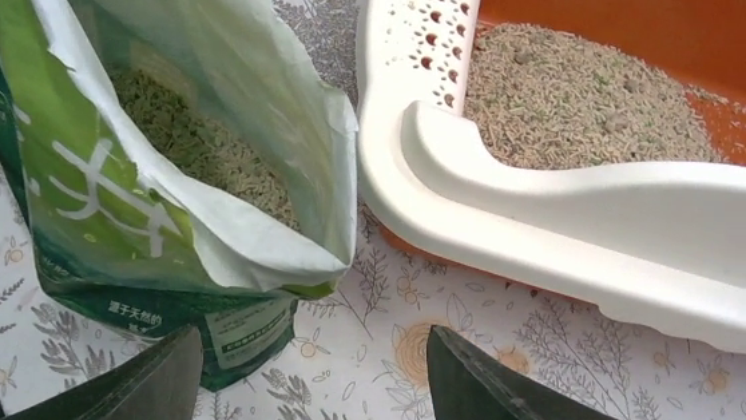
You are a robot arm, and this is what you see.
Suppose a robot drags the green bag seen at 147,250 a little to the left. Relative to the image, is that away from the centre or toward the centre?

Away from the centre

To get the green bag seen at 147,250 more centred, should the arm rotate the camera a bit left?

Yes

